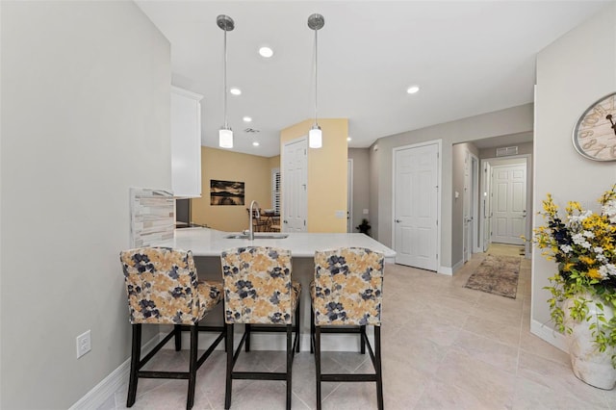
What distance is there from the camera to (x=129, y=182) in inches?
65.8

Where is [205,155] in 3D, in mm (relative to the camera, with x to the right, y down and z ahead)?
(-2592, -1254, 5773)

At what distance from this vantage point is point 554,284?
2.08 m

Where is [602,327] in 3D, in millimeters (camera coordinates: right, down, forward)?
(1953, 815, 1517)

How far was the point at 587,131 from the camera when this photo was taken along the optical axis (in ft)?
5.93

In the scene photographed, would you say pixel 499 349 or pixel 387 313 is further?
pixel 387 313

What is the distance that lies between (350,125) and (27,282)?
409 centimetres

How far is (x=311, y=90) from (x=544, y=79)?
7.52 ft

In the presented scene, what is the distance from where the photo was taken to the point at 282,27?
1.84 meters

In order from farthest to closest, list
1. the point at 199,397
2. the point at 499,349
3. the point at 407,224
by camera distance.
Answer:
the point at 407,224 > the point at 499,349 > the point at 199,397

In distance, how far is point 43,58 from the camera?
1131 mm

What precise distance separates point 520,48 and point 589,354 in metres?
2.53

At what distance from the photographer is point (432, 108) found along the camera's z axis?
3.39 metres

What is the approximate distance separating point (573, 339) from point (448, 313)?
1.10 metres

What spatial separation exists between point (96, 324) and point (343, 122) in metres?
3.65

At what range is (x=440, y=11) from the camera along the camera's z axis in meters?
1.68

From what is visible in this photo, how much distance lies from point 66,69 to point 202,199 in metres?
4.77

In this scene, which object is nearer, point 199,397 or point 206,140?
point 199,397

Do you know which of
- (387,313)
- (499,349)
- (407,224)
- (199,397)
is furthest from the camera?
(407,224)

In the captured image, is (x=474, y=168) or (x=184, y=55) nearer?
(x=184, y=55)

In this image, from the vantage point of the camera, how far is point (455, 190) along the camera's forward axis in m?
4.22

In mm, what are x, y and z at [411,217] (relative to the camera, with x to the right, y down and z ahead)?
(2059, 239, 4543)

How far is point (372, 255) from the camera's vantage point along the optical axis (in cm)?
135
